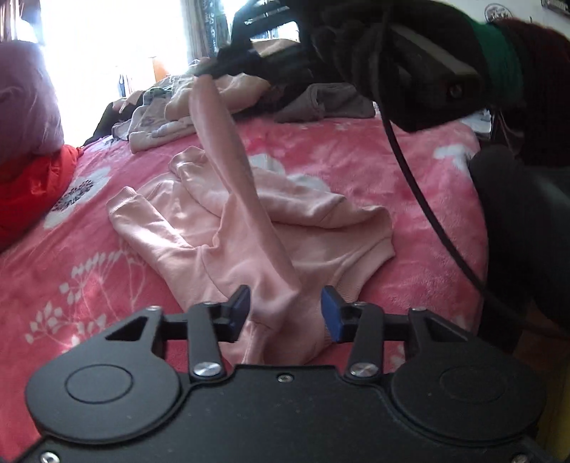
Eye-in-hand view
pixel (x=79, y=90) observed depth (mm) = 2058
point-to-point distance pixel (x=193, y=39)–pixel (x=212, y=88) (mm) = 2364
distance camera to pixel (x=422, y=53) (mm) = 106
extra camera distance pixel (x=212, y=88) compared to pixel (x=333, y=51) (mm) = 47
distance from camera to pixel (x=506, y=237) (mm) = 250
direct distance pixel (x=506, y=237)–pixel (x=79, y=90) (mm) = 3639
